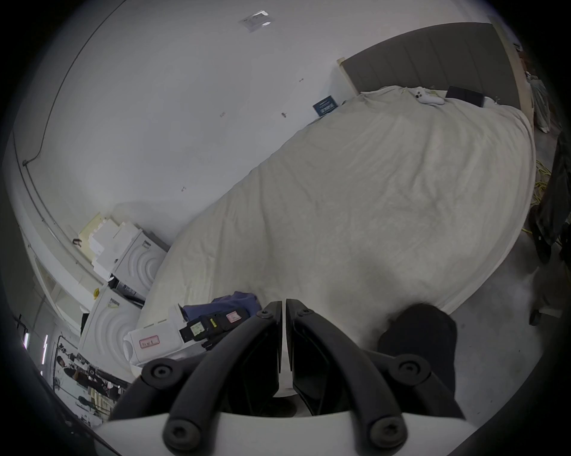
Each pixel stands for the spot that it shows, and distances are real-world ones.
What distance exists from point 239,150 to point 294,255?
108.4cm

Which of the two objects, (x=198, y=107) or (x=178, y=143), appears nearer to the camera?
(x=198, y=107)

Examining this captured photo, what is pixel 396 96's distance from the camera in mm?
516

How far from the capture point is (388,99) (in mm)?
546

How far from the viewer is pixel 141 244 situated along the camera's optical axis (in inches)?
45.32

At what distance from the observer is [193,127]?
3.231 ft

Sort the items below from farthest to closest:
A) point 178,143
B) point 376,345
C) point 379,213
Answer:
point 178,143
point 379,213
point 376,345

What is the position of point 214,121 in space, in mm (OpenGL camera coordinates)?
(-505, 760, -997)

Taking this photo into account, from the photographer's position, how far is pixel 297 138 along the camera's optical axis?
3.158 ft

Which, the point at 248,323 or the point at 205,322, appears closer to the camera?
the point at 248,323

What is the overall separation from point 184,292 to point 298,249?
482mm

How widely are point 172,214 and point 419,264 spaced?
1.667 metres

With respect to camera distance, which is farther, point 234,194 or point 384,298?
point 234,194

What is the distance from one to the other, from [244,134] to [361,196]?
1.076 metres

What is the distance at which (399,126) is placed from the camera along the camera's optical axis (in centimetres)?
39.1

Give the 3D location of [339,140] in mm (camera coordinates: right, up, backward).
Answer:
(203, 328, -562)

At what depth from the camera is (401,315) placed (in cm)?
16.1

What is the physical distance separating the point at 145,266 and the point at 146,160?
871mm

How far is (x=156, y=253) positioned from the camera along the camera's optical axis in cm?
124.8

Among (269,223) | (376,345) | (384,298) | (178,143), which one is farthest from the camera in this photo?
(178,143)

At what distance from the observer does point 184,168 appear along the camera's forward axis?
1.131 meters

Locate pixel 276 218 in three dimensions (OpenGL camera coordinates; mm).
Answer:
(-25, 27, -474)

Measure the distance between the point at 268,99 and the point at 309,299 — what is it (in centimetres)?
126.4
